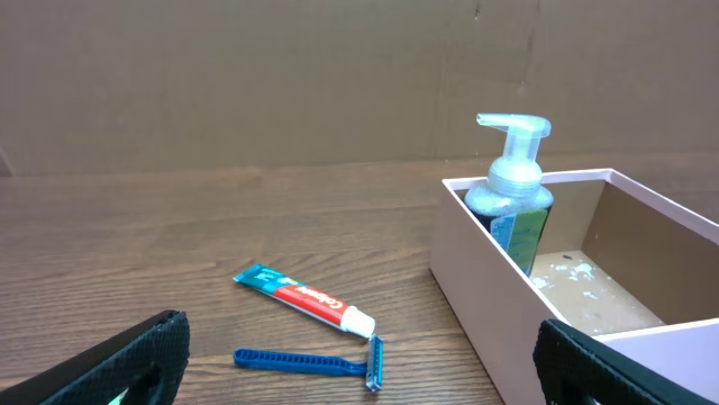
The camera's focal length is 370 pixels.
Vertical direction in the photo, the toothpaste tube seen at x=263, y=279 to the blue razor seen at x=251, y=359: down.
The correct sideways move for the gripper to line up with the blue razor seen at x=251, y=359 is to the left.
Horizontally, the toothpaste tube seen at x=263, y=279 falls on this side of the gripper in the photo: left
